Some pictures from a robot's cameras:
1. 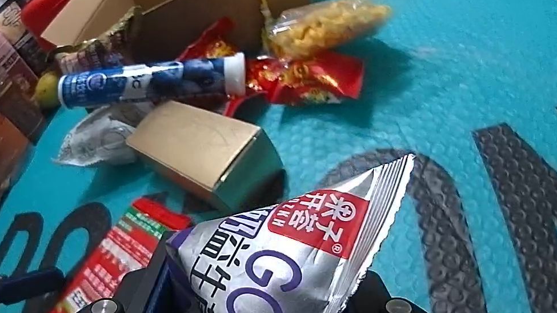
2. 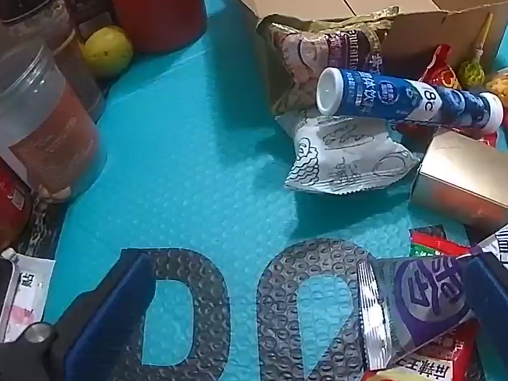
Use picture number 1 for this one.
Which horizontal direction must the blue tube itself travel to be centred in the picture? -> Right
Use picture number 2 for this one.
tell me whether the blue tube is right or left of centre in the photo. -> Right
